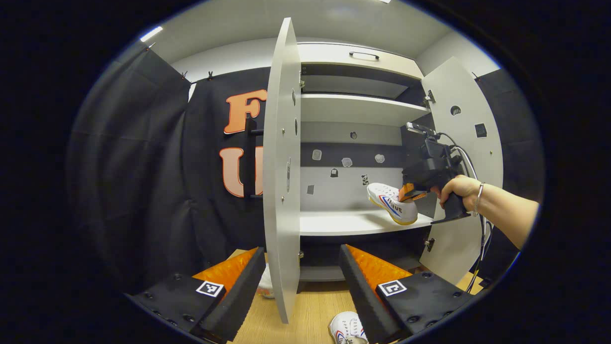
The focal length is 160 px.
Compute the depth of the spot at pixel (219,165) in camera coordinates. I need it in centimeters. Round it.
It's 87 cm away.
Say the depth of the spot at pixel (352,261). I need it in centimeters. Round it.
11 cm, roughly.
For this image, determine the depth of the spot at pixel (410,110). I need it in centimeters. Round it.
It's about 46 cm away.
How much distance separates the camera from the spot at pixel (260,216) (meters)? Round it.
It's about 0.87 m away.
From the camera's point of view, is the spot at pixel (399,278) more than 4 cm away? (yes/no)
yes
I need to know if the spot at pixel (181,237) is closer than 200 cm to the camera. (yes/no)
yes
